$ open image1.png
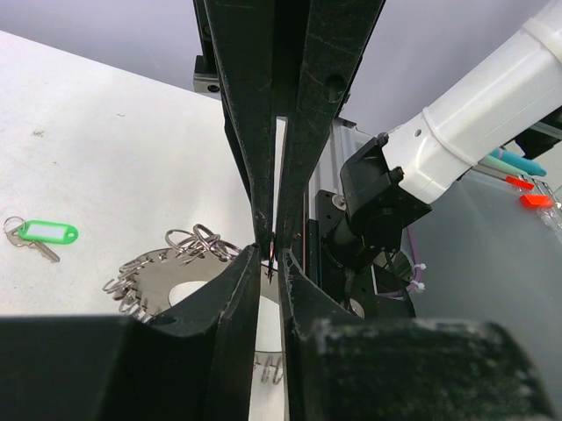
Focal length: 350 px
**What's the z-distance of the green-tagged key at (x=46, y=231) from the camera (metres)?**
0.324

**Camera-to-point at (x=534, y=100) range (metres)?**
0.248

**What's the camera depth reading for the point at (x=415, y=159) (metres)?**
0.288

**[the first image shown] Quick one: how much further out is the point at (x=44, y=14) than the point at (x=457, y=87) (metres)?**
0.241

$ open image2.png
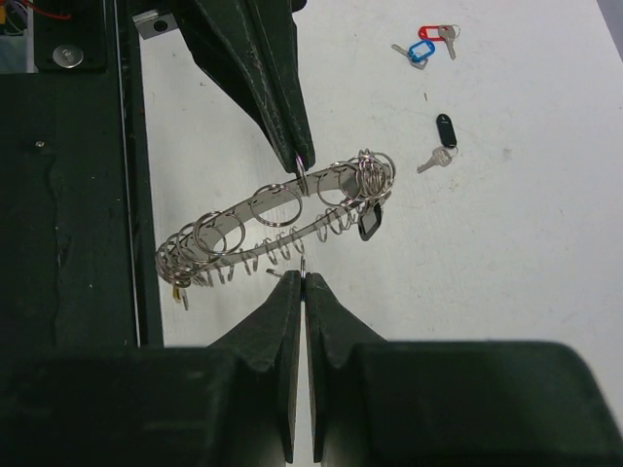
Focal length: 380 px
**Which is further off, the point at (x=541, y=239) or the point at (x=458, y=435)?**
point at (x=541, y=239)

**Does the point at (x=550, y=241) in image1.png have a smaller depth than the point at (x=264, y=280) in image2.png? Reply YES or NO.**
NO

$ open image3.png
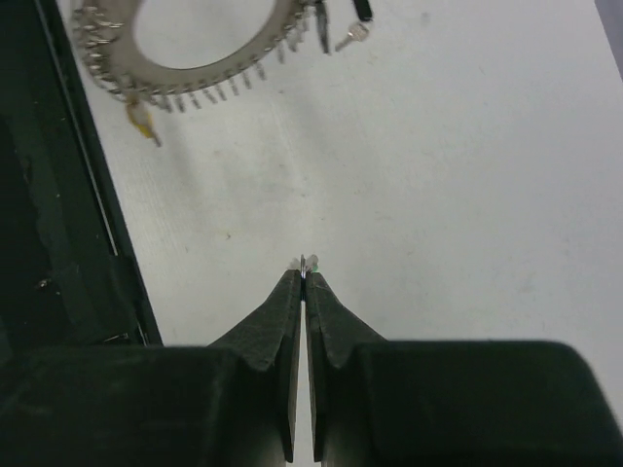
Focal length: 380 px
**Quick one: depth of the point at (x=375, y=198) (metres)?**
0.480

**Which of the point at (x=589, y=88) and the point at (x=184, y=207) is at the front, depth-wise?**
point at (x=184, y=207)

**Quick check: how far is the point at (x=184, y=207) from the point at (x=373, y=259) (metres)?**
0.235

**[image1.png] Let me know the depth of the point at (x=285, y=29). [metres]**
0.114

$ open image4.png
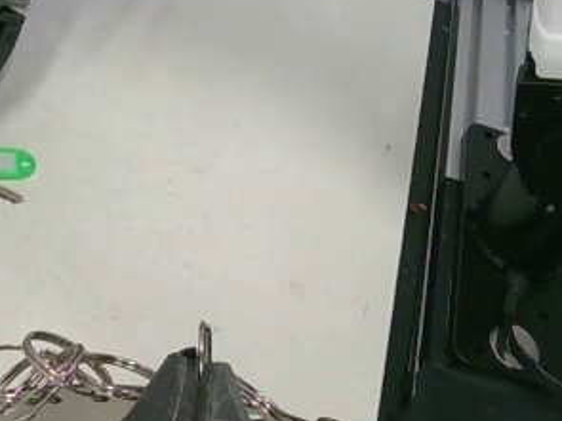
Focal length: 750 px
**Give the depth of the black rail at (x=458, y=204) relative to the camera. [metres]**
0.491

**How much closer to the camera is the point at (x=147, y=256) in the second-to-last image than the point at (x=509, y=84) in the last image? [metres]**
0.158

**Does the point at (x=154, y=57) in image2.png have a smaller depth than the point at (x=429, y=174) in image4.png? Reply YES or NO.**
YES

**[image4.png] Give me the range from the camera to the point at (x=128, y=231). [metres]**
0.414

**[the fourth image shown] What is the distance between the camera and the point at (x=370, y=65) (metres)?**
0.565

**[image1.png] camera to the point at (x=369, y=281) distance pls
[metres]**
0.409

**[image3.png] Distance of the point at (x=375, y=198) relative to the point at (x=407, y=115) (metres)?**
0.119

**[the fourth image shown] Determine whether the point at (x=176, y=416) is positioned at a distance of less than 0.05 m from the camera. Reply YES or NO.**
NO

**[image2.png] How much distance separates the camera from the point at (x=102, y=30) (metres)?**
0.427

